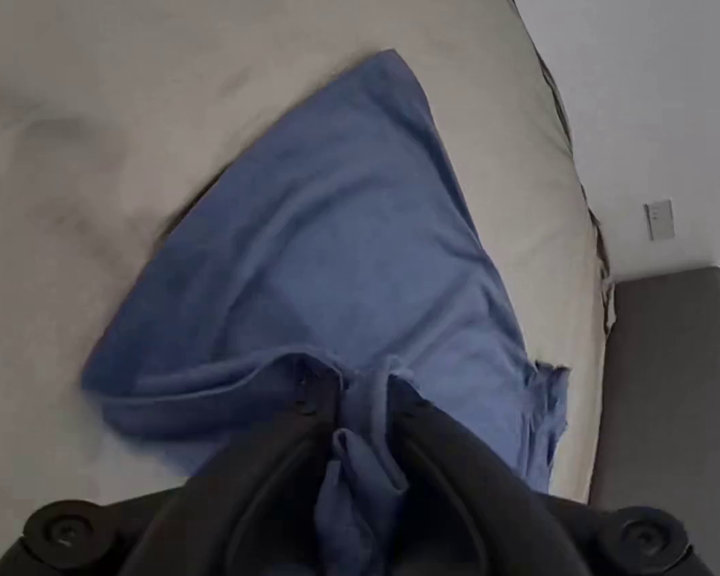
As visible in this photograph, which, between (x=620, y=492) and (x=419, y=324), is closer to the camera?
(x=419, y=324)

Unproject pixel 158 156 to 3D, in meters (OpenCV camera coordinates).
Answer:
(-0.093, -0.057, 0.153)

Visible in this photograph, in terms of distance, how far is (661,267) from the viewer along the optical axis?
1219 mm

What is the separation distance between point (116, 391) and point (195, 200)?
3.70 inches

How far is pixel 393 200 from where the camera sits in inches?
10.27

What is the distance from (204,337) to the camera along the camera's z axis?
0.521 ft

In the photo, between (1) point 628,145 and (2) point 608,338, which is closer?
(1) point 628,145

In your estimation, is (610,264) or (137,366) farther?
(610,264)

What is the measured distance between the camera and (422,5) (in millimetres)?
366

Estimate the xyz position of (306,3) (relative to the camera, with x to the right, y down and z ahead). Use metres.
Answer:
(-0.040, -0.206, 0.226)

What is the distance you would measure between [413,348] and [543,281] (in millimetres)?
413

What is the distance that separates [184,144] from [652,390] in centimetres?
135.4

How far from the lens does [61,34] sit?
110 millimetres

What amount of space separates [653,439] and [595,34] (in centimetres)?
118.0

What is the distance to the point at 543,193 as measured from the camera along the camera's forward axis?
0.660 m

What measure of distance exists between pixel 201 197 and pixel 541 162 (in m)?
0.696

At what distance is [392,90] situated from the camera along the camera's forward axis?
0.270 meters

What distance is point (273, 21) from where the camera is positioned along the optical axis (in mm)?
204

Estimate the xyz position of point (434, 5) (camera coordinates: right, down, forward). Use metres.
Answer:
(0.099, -0.357, 0.395)

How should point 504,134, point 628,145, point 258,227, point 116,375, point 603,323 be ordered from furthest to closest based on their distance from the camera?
1. point 603,323
2. point 628,145
3. point 504,134
4. point 258,227
5. point 116,375

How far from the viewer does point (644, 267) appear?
1.258 m

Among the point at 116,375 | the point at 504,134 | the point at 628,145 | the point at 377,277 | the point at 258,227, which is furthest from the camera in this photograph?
the point at 628,145

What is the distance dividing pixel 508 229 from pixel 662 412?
3.145ft
